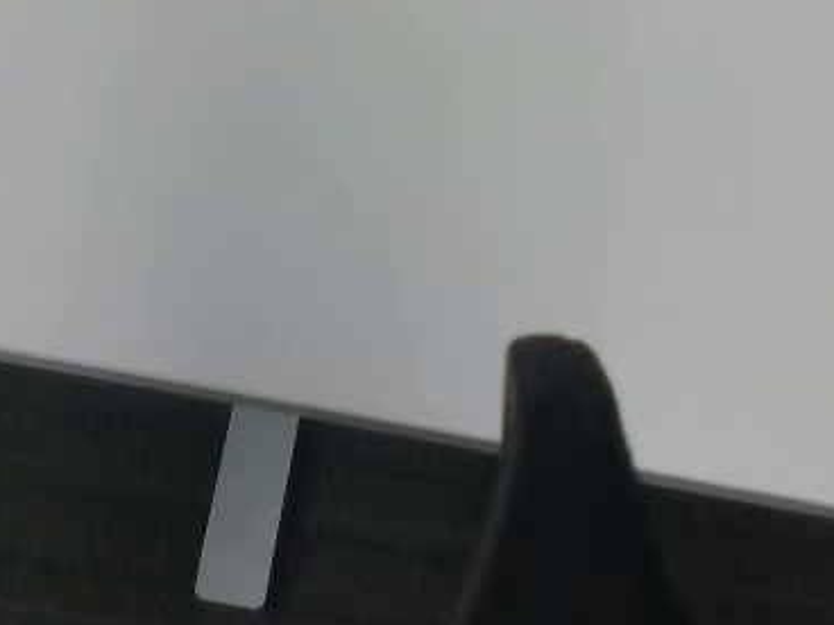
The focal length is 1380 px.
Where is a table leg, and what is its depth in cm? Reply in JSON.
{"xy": [252, 499], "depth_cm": 138.7}
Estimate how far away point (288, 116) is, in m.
0.517
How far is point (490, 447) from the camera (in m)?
0.104
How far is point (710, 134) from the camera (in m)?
0.511
